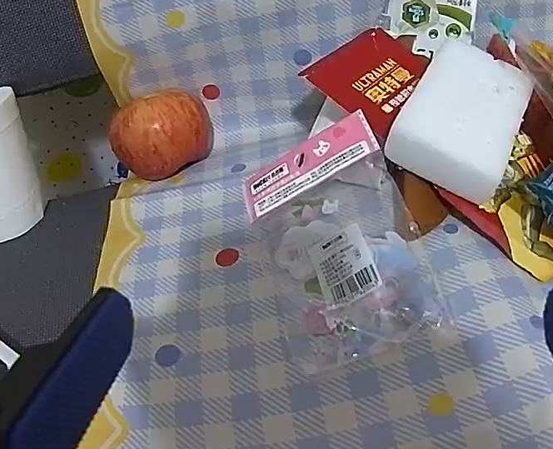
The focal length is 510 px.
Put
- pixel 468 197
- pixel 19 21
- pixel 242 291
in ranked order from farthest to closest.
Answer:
pixel 19 21 > pixel 242 291 > pixel 468 197

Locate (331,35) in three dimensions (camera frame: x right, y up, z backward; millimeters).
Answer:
(43, 151, -390)

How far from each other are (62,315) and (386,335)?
204 mm

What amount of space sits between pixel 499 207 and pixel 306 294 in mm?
124

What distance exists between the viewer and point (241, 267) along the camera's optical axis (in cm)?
32.1

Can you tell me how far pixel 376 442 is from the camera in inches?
8.79

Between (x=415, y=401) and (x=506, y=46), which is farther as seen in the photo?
(x=506, y=46)

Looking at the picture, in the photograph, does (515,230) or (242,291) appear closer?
(515,230)

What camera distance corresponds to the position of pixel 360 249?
0.273 meters

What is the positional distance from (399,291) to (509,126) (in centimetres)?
11.8

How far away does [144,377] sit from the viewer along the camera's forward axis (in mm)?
274

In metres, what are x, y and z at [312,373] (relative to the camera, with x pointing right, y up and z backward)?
(0.017, -0.077, -0.257)

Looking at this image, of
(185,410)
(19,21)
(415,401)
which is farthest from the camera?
(19,21)

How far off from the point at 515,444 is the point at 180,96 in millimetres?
325

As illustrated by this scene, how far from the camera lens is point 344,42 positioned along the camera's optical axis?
396 mm

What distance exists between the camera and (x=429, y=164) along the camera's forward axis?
0.276m

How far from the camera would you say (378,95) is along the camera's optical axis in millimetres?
323

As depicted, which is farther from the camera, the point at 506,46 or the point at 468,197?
the point at 506,46

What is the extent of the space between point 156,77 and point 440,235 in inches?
10.13

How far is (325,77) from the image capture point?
1.076 ft

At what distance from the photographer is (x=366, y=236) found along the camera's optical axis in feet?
0.910

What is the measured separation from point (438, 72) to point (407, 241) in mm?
108

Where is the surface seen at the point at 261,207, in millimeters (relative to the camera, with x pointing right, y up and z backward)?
(-9, 11, -322)
